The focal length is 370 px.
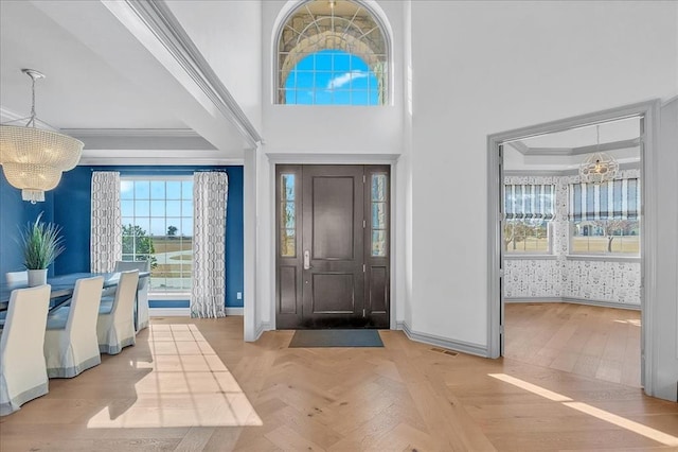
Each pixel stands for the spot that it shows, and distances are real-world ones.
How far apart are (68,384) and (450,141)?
454 cm

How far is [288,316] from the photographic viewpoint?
5137mm

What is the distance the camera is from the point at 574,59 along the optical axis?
133 inches

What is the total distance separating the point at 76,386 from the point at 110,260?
3082mm

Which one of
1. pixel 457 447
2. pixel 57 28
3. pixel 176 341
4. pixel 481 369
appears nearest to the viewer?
pixel 457 447

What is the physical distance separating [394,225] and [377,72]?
225 cm

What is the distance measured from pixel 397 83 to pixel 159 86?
135 inches

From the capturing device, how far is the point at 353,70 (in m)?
5.33

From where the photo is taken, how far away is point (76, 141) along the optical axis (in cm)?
352

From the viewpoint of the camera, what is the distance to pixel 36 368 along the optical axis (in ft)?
9.90

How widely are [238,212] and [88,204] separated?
8.02 feet

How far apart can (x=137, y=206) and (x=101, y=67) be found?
124 inches

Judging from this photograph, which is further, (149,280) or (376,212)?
(149,280)

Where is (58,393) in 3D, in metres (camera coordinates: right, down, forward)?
(-2.38, 1.42, 3.11)

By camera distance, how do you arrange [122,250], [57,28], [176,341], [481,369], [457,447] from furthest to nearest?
[122,250]
[176,341]
[481,369]
[57,28]
[457,447]

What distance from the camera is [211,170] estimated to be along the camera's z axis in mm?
5980

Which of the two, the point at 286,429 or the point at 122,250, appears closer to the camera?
the point at 286,429

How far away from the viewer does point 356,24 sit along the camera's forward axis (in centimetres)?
535

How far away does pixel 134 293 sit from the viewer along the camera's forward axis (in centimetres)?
445

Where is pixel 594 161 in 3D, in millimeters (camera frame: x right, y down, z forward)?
(3610, -904, 5164)

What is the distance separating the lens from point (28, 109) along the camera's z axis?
4520 millimetres

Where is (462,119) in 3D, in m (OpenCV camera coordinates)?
(1.41, -1.21, 4.18)

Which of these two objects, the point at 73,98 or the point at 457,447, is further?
the point at 73,98
